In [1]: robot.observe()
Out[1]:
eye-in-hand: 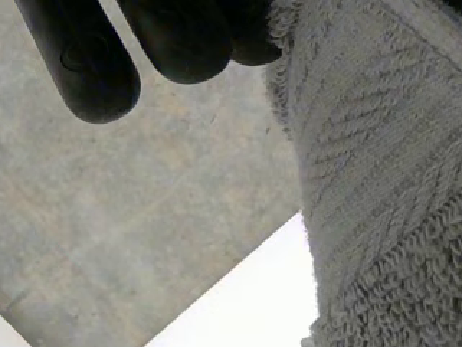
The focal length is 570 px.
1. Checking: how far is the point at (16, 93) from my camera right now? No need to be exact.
622 mm
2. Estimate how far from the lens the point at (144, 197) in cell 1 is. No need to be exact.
660 mm
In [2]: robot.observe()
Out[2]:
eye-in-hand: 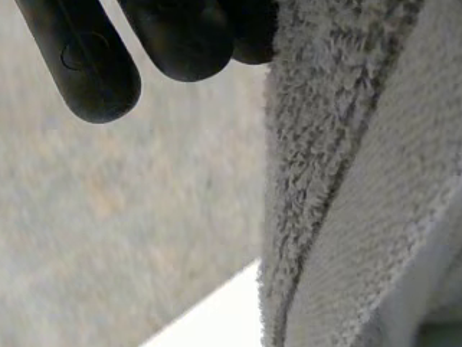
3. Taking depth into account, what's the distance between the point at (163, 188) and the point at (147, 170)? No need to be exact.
25 mm
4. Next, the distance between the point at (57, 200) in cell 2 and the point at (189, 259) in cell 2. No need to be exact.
149 mm
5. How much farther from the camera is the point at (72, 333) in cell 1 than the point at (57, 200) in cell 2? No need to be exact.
88 mm
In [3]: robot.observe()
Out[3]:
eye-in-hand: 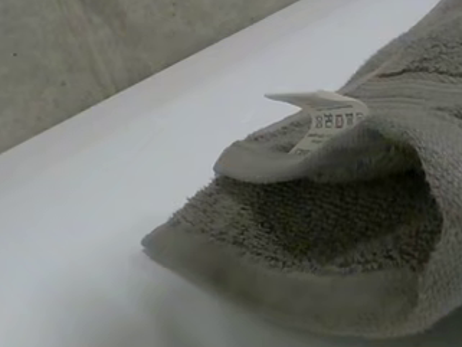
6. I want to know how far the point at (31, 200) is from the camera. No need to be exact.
461 mm
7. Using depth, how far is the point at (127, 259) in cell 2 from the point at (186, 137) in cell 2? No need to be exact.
141 mm
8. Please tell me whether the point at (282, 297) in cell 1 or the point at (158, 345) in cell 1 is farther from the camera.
The point at (158, 345) in cell 1
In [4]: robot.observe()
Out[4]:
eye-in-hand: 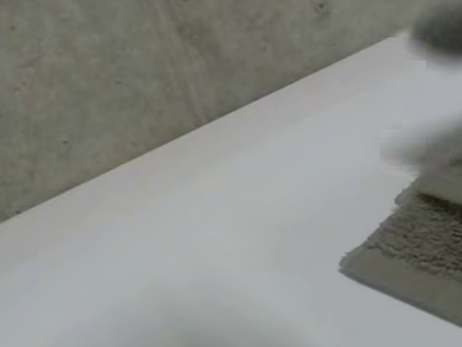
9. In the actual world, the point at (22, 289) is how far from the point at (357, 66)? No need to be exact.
453 mm
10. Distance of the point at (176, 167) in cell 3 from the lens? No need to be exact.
415 mm
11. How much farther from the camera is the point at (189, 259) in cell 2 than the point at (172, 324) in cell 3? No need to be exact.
348 mm
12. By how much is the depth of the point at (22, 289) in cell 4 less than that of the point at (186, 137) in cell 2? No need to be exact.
167 mm
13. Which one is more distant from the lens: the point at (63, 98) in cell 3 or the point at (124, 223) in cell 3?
The point at (63, 98) in cell 3
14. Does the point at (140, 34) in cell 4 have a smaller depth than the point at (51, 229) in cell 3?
No
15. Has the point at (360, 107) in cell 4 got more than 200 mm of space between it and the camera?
Yes
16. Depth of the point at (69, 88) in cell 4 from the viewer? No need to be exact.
617 mm
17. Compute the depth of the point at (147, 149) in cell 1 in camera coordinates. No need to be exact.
651 mm
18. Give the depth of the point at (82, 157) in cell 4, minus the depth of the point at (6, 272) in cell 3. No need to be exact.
265 mm
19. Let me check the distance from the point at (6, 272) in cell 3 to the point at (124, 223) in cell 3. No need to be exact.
79 mm
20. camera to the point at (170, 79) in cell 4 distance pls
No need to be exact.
662 mm
